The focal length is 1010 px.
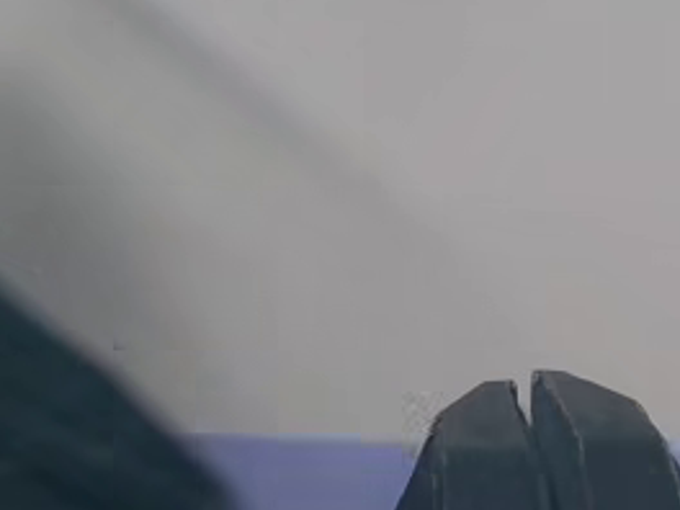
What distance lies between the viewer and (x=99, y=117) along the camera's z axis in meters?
0.15

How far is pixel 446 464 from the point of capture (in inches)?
2.86

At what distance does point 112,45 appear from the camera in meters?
0.16

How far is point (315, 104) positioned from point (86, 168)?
33 millimetres

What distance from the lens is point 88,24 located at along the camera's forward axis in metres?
0.17

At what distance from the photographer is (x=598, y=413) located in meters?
0.08

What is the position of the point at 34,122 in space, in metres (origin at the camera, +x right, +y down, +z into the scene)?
(-0.044, -0.019, 0.152)

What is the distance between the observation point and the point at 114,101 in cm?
15.4

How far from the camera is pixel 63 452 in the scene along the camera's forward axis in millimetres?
86

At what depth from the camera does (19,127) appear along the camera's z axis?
0.497 ft

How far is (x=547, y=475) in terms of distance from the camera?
7.2 centimetres

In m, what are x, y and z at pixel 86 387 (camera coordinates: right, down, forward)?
(-0.022, 0.012, 0.090)

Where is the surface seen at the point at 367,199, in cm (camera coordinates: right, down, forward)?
(0.4, -0.7, 13.4)
